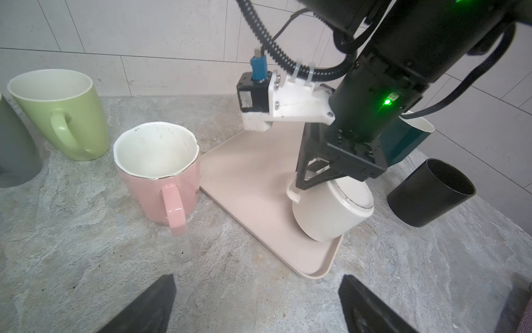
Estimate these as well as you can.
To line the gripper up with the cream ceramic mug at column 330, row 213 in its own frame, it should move 89 mm to the right and 56 mm down.
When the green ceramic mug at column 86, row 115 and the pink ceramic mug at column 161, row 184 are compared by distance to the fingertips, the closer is the pink ceramic mug.
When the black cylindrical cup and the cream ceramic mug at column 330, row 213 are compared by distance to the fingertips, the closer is the cream ceramic mug.
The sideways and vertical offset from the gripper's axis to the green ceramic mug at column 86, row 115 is 236 mm to the left and 41 mm up.
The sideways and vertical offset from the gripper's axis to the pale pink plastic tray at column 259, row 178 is 2 mm to the right and 75 mm down.
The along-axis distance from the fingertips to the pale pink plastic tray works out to 243 mm.
